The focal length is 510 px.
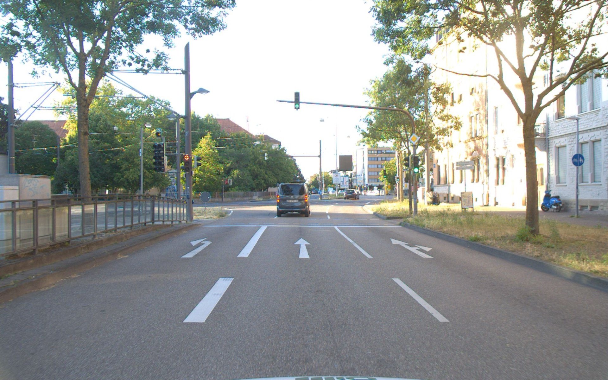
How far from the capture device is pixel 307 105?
2587cm

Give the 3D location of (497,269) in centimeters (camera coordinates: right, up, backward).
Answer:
(375, -158, -1018)

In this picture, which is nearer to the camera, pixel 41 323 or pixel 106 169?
pixel 41 323

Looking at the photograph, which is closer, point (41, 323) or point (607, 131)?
point (41, 323)

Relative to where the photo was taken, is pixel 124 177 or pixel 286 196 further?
pixel 124 177

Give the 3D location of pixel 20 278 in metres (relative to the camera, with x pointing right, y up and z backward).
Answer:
(-4.60, -1.38, -8.14)

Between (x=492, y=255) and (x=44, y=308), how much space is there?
9.91 meters

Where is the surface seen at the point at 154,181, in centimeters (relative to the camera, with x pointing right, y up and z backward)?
(-2083, 63, -6905)

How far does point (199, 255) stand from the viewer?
12.3 metres

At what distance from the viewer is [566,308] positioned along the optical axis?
681 cm

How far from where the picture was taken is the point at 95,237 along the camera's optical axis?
41.2 feet

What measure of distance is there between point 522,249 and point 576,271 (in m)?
3.01

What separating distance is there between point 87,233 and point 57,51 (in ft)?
14.4

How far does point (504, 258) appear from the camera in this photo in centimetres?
1193

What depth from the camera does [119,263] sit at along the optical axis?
10.9m

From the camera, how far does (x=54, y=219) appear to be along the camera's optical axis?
401 inches

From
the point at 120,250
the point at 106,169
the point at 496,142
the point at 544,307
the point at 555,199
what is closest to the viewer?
the point at 544,307

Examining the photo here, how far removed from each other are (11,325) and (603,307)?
751 centimetres

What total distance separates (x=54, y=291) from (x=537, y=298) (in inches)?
287

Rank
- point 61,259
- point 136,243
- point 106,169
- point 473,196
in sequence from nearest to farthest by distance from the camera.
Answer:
point 61,259, point 136,243, point 473,196, point 106,169

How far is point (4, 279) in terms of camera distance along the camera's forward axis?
7870 millimetres

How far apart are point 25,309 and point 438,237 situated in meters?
13.5

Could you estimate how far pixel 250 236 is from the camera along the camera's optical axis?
17379 mm
